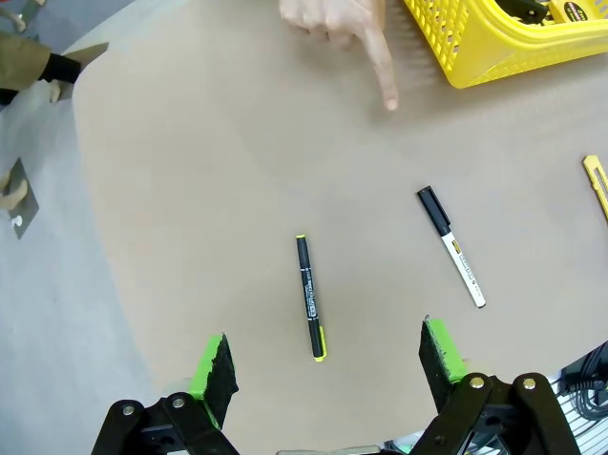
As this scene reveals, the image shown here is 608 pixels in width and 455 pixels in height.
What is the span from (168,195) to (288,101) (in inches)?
6.78

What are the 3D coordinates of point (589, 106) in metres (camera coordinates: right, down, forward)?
(0.348, -0.155, 0.299)

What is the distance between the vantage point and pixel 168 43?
374 millimetres

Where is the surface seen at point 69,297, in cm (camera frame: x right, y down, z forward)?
(-119.7, 33.9, 144.8)

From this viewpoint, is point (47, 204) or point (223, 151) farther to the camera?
point (47, 204)

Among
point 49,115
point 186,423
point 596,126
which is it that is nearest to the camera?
point 186,423

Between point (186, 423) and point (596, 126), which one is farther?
point (596, 126)

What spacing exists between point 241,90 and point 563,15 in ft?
1.359

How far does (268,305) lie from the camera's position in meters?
0.363

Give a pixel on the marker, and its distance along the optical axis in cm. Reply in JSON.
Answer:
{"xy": [451, 246], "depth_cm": 32.7}

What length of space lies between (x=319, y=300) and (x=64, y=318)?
1.732 m

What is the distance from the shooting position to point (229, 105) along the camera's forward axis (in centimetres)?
36.4

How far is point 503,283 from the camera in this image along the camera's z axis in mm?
325

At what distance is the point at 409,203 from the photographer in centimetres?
33.9

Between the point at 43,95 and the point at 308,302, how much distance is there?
6.719 ft

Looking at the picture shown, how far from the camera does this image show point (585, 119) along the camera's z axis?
0.302 metres

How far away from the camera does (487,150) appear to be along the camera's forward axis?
0.325 meters

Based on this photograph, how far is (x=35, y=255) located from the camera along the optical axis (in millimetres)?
1484
